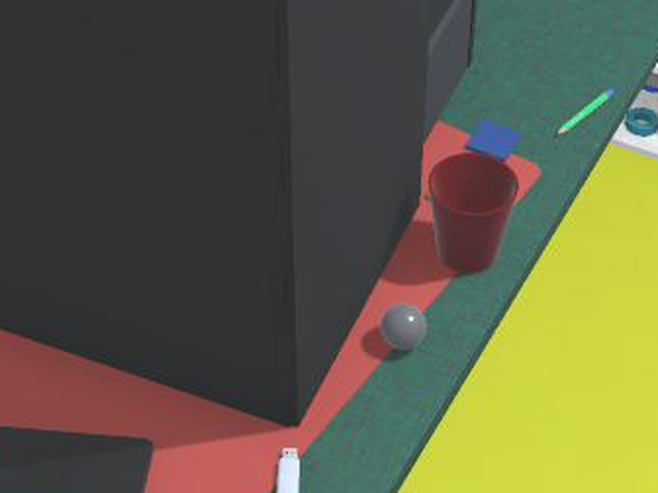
**Is the ball at pixel x=404, y=325 nearer to the camera than the tile at pixel x=494, y=141, or the other way round?**
In the depth comparison of the tile at pixel x=494, y=141 and the ball at pixel x=404, y=325, the closer one is the ball.

**How far is the cup at pixel x=470, y=192 from me, looking through this camera?**
The cup at pixel x=470, y=192 sits 1.54 metres from the camera.

**Depth of the spot at pixel x=120, y=437 minus depth of the spot at pixel x=18, y=40?**
Depth-wise, the spot at pixel x=120, y=437 exceeds the spot at pixel x=18, y=40 by 0.20 metres.

**What distance is the spot at pixel x=445, y=102 from the camera at?**
The spot at pixel x=445, y=102 sits 1.67 metres from the camera.

**I want to know how far the tile at pixel x=494, y=141 is from the ball at pixel x=404, y=325.**
The distance of the tile at pixel x=494, y=141 from the ball at pixel x=404, y=325 is about 0.31 metres.

**What is the distance between the spot at pixel x=63, y=478 and the cup at pixel x=470, y=192, measured point to point?**
Straight-line distance, the spot at pixel x=63, y=478 to the cup at pixel x=470, y=192: 0.48 metres.

**Please tell me the depth of the spot at pixel x=594, y=218 as seen from the camera.**
The depth at the spot at pixel x=594, y=218 is 2.81 metres.

